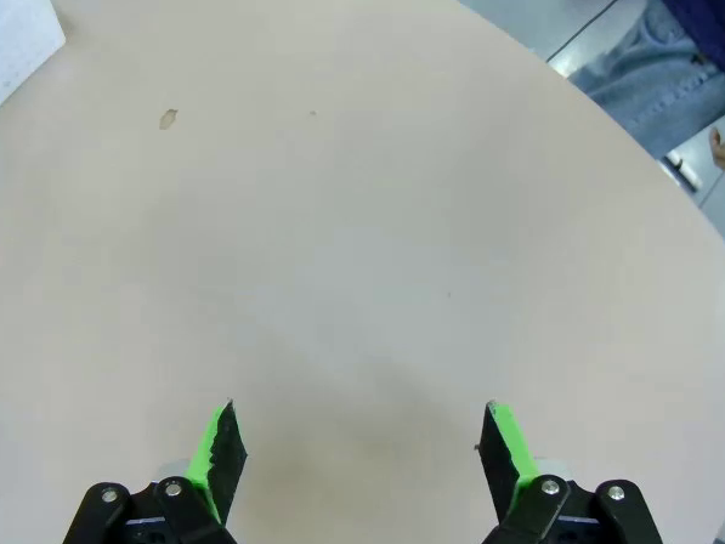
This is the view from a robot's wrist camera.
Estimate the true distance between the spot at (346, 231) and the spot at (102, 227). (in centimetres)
15.4
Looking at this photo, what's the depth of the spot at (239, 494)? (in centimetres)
22.4
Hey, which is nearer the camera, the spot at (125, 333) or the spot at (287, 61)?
spot at (125, 333)
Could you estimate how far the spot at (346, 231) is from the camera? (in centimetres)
26.6
